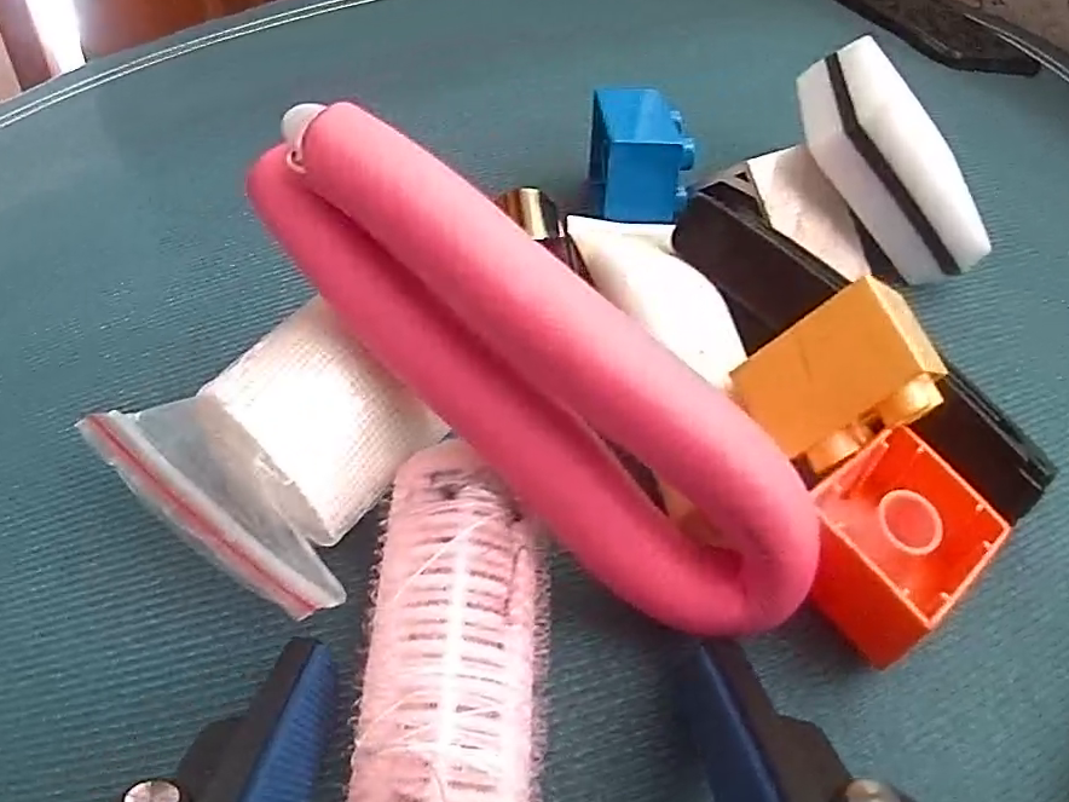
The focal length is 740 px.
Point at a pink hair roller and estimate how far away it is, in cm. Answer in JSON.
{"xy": [448, 678], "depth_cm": 10.0}
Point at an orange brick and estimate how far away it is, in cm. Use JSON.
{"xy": [901, 557], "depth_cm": 11.3}
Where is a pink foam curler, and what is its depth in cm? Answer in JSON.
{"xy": [526, 375], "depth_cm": 10.0}
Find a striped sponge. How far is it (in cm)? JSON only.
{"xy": [895, 169], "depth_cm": 15.5}
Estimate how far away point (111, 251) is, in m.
0.21
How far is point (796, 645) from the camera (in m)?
0.12
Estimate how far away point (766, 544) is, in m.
0.10
